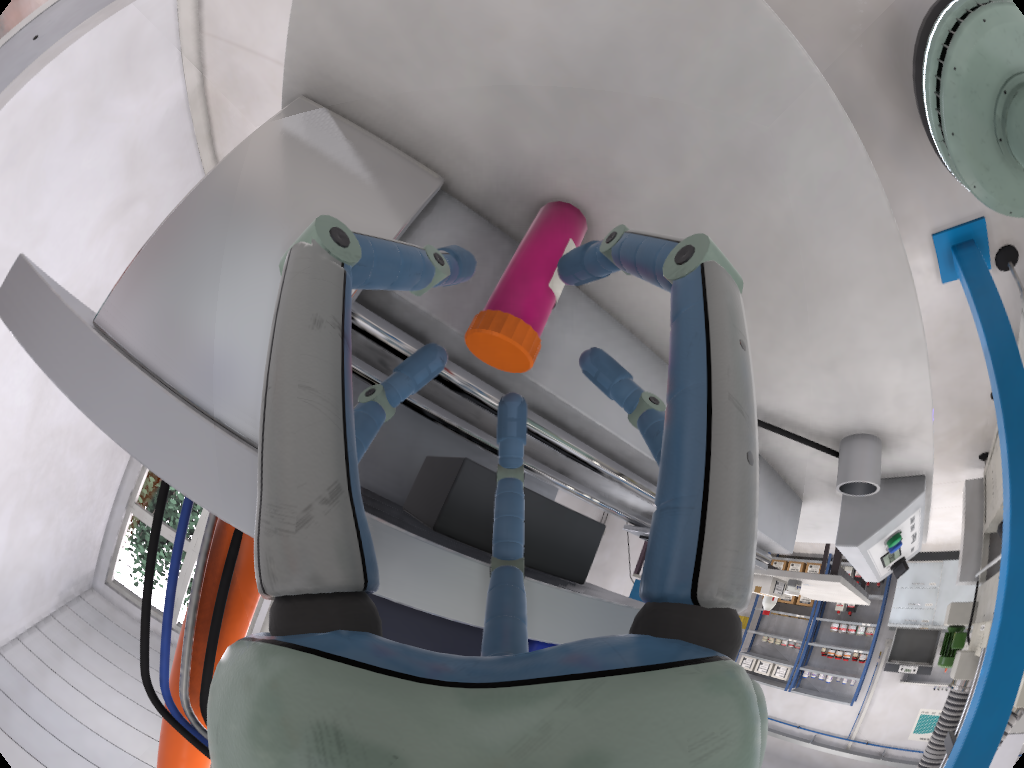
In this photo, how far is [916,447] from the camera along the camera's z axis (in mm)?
206

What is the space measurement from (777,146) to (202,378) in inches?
10.67

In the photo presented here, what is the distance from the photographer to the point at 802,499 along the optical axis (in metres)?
0.413

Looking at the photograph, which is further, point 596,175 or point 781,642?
point 781,642

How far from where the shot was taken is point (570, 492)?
1.351 feet

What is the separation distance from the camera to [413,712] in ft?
0.079

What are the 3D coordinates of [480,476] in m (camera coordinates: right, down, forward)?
(-0.021, 0.063, 0.253)

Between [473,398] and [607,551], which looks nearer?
[473,398]

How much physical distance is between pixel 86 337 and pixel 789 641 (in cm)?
631.2

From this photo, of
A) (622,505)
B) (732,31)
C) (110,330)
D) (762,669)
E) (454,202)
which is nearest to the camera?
(732,31)

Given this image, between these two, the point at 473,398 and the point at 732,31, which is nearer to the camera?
the point at 732,31

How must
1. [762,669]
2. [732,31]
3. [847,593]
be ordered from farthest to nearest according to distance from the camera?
[762,669], [847,593], [732,31]

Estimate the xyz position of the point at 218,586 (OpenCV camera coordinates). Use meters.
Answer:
(-0.263, 0.181, 0.235)

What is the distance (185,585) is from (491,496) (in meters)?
3.557

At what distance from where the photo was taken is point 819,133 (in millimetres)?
94

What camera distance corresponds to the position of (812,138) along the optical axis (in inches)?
3.86

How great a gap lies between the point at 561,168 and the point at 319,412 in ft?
0.590

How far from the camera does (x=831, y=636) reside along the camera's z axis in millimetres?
3011

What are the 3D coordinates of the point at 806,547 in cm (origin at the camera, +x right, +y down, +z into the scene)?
(385.7, 214.1, 360.6)

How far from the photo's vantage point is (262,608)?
226.1 centimetres

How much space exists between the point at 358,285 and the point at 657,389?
24.8cm

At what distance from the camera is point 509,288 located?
16.9cm

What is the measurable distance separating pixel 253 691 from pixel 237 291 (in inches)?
7.03
